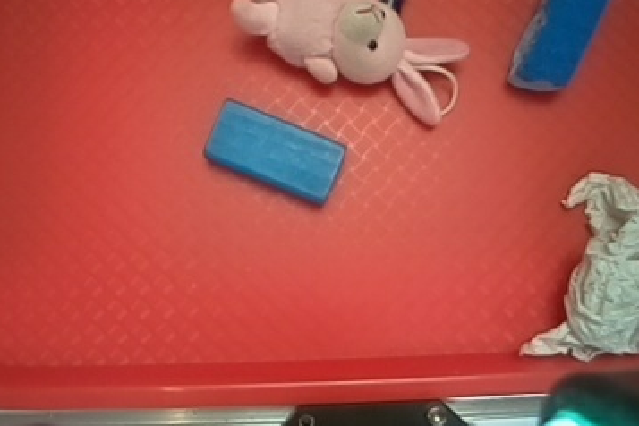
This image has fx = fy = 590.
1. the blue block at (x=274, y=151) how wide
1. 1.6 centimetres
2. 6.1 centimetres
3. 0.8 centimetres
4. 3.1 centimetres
4
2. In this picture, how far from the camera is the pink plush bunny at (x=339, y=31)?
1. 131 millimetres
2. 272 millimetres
2
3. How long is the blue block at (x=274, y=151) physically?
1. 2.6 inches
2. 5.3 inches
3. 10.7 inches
1
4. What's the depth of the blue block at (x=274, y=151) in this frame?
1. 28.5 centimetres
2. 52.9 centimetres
1
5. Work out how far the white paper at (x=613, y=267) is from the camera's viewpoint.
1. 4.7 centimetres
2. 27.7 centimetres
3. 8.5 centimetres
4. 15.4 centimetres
2
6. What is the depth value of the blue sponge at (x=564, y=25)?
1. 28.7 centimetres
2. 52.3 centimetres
1
